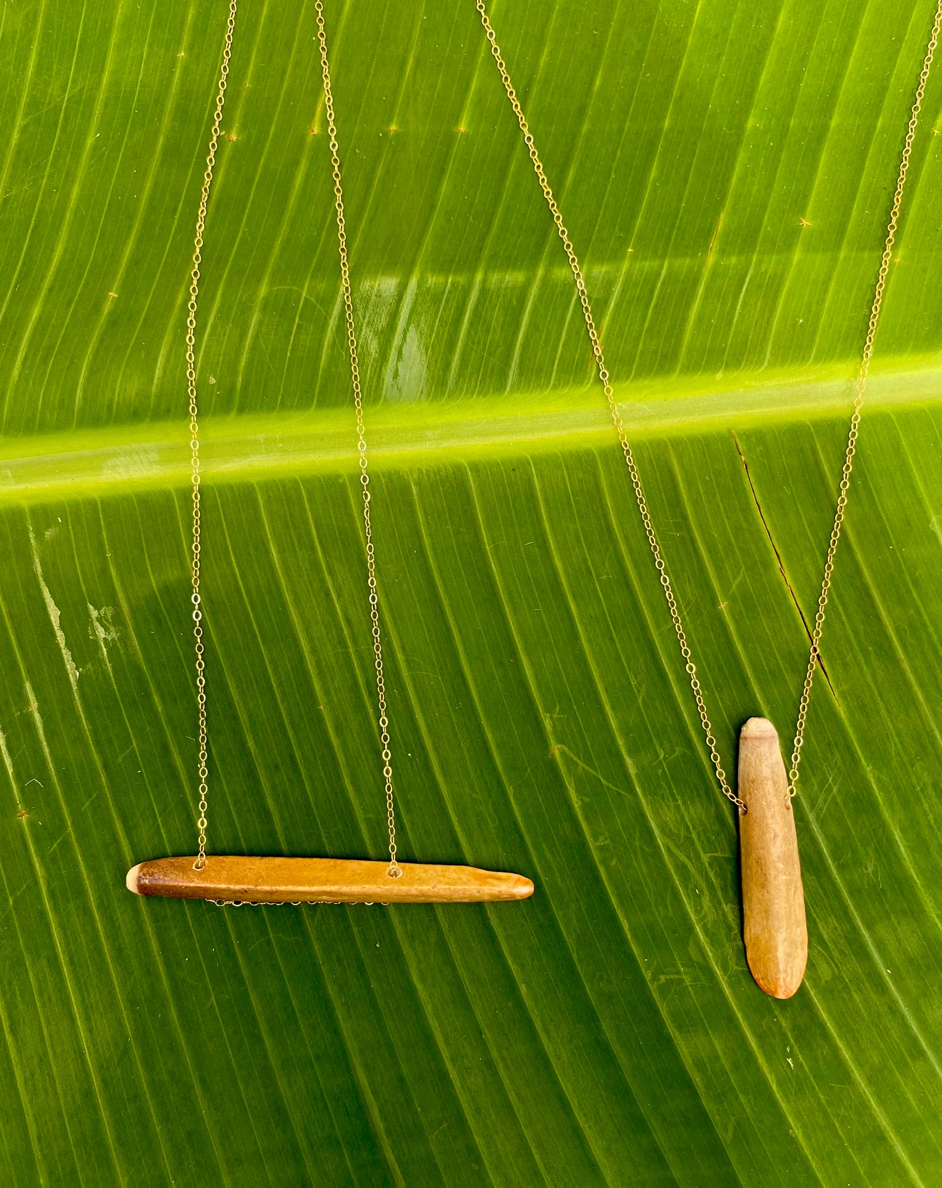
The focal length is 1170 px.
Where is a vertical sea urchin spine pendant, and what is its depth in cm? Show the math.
Position in the image: (770, 865)
Edges: (758, 718), (781, 995)
Size in pixels = √((781 − 758)² + (995 − 718)²) = 278 px
Physical size ≈ 4.3 cm
Distance = focal length × physical size ÷ size in pixels = 1170 × 4.3 ÷ 278 = 18.1 cm
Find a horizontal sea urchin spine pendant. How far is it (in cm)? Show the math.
Position in the image: (320, 879)
Edges: (127, 876), (530, 887)
Size in pixels = √((530 − 127)² + (887 − 876)²) = 403 px
Physical size ≈ 6.2 cm
Distance = focal length × physical size ÷ size in pixels = 1170 × 6.2 ÷ 403 = 18.0 cm
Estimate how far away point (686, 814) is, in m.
0.18
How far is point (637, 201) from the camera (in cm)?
18.5
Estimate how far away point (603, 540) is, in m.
0.19
